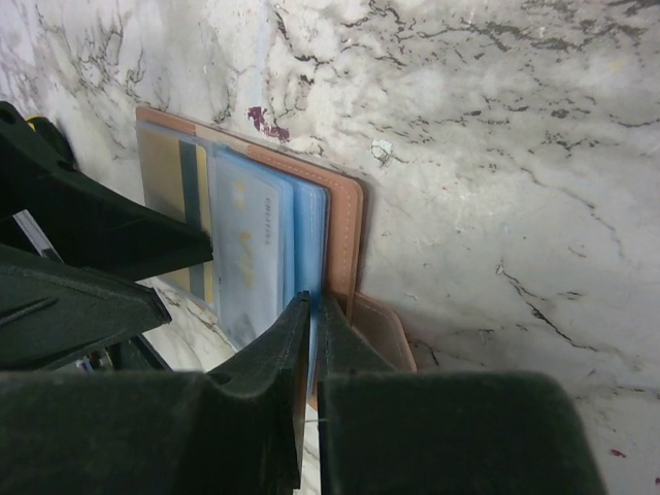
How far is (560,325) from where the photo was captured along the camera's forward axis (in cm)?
10.1

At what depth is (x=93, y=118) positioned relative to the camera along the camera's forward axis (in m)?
0.278

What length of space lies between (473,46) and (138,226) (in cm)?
16.3

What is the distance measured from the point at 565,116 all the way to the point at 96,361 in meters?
0.465

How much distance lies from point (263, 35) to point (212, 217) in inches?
3.12

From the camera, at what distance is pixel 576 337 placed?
99 millimetres

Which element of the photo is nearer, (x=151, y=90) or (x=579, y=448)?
(x=579, y=448)

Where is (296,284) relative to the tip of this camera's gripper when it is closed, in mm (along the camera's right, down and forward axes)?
(-8, -7, 4)

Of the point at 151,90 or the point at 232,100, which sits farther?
the point at 151,90

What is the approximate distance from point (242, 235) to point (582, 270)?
4.76 inches

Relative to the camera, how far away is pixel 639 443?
96 mm

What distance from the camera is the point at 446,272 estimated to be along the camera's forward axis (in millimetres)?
120

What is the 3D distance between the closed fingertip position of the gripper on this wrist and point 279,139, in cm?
6.3

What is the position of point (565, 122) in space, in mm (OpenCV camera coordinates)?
(51, -28, 89)

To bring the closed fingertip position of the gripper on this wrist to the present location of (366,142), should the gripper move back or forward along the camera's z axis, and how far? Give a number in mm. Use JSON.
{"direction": "back", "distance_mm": 22}

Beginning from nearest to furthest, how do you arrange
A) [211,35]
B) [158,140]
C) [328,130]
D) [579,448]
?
[579,448], [328,130], [211,35], [158,140]

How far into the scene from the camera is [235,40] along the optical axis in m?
0.156

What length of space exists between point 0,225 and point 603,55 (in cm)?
23.9

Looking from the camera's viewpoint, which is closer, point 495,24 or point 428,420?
point 428,420

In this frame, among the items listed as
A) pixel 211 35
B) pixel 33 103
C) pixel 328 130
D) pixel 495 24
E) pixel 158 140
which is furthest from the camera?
pixel 33 103

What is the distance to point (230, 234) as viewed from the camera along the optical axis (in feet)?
0.577

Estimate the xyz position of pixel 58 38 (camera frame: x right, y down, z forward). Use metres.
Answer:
(-0.196, -0.151, 0.285)

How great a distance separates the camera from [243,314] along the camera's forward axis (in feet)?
0.606

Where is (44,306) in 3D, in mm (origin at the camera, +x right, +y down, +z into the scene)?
(-102, 20, 142)

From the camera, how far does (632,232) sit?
0.085 metres

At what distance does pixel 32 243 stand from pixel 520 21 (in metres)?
0.224

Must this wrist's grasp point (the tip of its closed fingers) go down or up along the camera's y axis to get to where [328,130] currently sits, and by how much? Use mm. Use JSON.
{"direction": "up", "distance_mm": 60}
